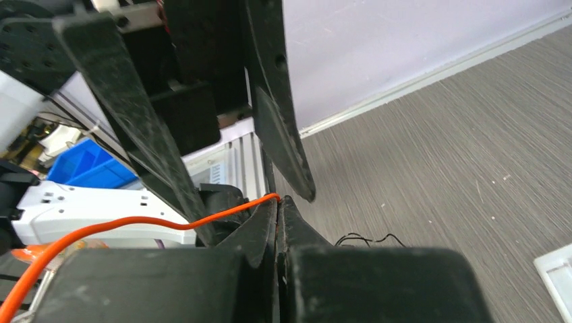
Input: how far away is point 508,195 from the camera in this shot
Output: 37.8 cm.
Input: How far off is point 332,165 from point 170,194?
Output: 39.7 cm.
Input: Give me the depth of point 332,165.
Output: 53.8 cm.
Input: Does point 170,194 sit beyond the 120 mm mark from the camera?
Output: Yes.
